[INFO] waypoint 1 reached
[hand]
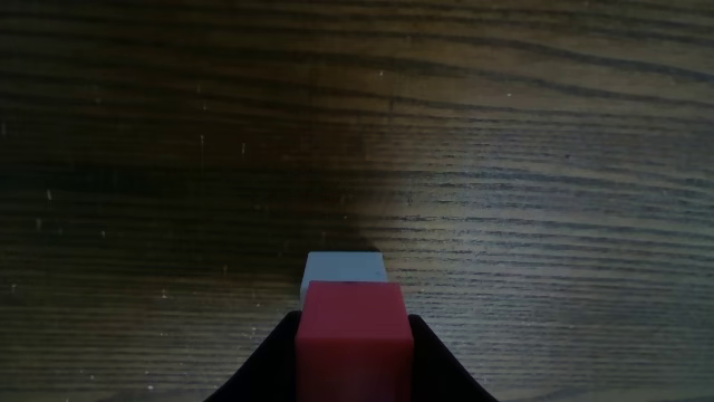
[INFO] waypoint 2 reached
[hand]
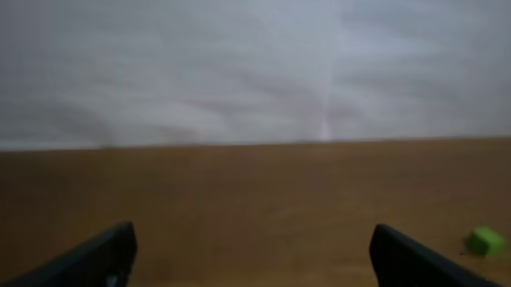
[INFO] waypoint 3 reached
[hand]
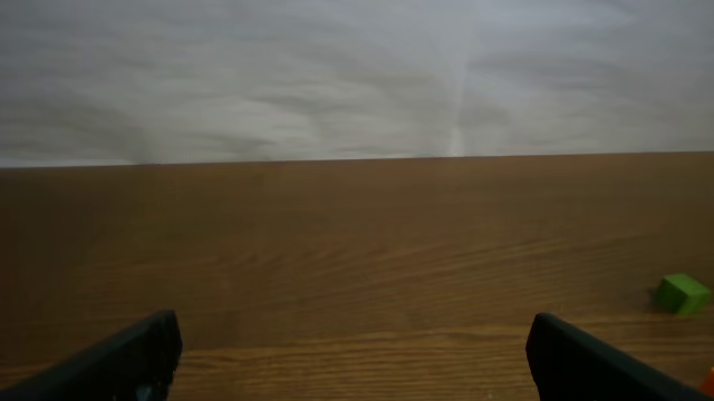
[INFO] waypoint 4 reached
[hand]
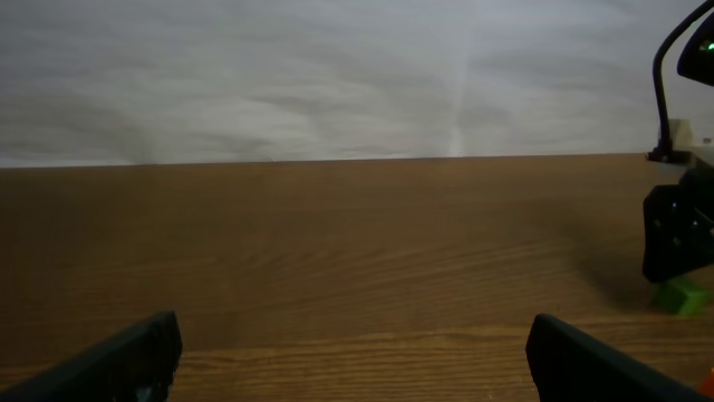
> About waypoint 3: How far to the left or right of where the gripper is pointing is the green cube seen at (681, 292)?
29.6 cm right.
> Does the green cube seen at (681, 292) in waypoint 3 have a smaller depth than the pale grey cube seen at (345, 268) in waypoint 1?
No.
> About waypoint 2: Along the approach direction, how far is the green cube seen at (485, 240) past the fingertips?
~20.5 cm.
